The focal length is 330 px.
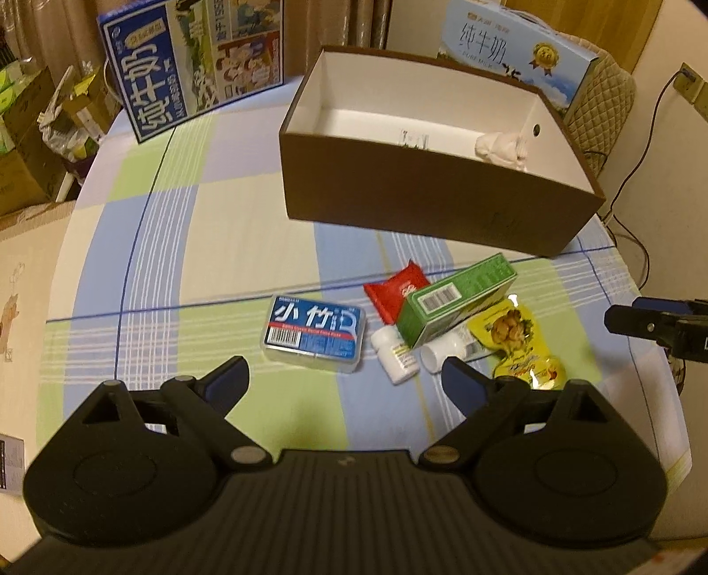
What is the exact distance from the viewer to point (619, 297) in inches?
13.39

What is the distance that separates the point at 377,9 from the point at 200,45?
3.488 ft

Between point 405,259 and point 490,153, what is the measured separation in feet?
0.735

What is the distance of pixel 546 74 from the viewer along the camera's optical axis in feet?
1.274

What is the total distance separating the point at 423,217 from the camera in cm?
33.5

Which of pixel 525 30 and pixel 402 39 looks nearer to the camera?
pixel 525 30

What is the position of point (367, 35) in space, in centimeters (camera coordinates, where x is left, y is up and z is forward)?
(-9.0, 102.5, 109.9)

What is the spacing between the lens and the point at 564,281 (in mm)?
348

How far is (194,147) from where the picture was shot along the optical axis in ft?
1.372

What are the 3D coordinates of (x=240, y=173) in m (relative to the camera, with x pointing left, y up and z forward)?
(0.136, 0.138, 0.395)

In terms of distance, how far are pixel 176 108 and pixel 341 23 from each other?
1049 mm

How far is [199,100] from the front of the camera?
0.434 meters

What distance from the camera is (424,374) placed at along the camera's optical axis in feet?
0.936

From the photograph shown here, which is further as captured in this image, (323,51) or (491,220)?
(323,51)

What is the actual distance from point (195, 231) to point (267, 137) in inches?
7.28

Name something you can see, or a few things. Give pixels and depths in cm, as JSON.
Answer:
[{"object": "pouch", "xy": [518, 341], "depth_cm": 28.2}, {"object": "open box", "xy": [425, 195], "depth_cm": 30.6}, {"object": "packet", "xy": [394, 292], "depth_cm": 30.8}, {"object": "carton", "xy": [456, 305], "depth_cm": 26.2}, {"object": "flat case", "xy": [315, 334], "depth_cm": 26.8}, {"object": "tabletop", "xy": [230, 230], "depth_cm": 34.9}]

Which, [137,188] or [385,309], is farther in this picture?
[137,188]

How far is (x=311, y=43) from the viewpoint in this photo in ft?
3.941
